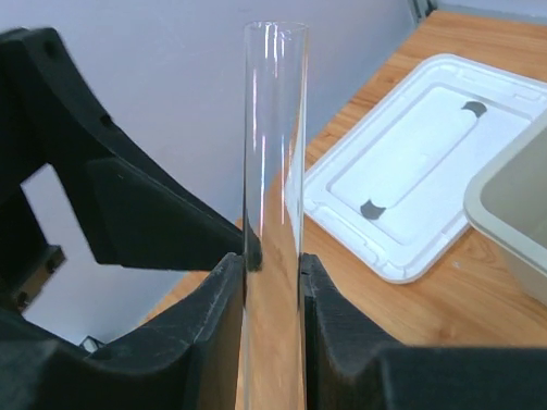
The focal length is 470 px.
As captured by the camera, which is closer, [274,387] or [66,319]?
[274,387]

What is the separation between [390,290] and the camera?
0.48m

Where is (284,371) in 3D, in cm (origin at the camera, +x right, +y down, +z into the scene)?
(0.3, 4.8, 13.4)

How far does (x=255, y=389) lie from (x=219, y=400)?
39 millimetres

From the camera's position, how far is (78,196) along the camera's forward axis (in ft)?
0.63

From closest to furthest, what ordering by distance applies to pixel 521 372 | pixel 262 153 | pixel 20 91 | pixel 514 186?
pixel 521 372
pixel 262 153
pixel 20 91
pixel 514 186

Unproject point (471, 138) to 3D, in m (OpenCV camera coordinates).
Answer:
(0.235, -0.078, 0.543)

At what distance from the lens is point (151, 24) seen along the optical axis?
53.2cm

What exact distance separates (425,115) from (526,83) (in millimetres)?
122

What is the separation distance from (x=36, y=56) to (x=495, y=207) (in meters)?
0.32

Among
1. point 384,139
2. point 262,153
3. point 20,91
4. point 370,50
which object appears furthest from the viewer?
point 370,50

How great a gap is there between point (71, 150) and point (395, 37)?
0.69 metres

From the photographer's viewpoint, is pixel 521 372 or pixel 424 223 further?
pixel 424 223

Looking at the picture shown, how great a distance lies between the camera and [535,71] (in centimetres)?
55.9

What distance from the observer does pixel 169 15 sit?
1.765 ft

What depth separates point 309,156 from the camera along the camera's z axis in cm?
66.1

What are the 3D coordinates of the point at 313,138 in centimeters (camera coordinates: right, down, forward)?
(5.9, -9.6, 67.9)

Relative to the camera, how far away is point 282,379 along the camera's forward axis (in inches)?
5.31

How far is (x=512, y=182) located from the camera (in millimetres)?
349

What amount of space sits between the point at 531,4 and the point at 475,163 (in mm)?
269

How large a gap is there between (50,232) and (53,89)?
44.7cm

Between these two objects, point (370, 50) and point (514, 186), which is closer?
point (514, 186)

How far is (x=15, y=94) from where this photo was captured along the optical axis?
172mm
